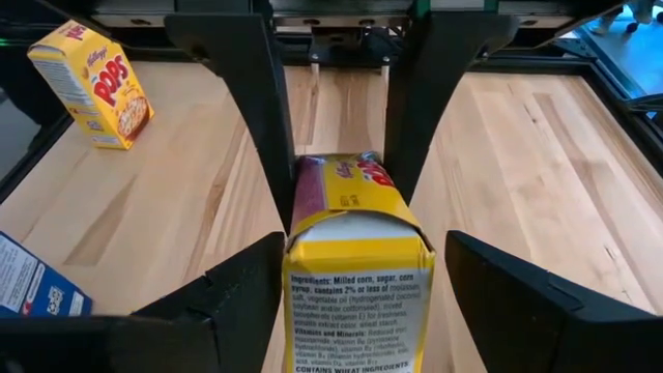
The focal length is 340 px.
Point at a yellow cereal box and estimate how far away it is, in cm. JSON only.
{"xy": [79, 60], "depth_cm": 32.5}
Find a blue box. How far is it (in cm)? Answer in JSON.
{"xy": [37, 293], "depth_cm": 22.2}
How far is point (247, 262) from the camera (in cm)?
8.1
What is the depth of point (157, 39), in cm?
14.9
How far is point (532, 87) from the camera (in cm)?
50.0
